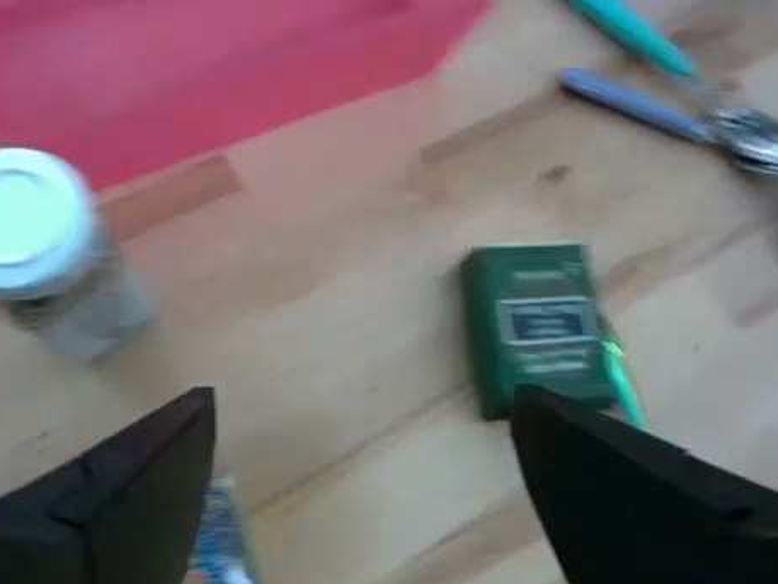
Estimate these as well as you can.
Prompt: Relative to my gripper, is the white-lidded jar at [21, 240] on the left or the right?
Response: Left.

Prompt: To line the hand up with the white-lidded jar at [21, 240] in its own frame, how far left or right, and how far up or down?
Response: 94 millimeters left; 21 millimeters up.

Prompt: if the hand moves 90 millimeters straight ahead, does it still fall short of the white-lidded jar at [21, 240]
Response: Nope.

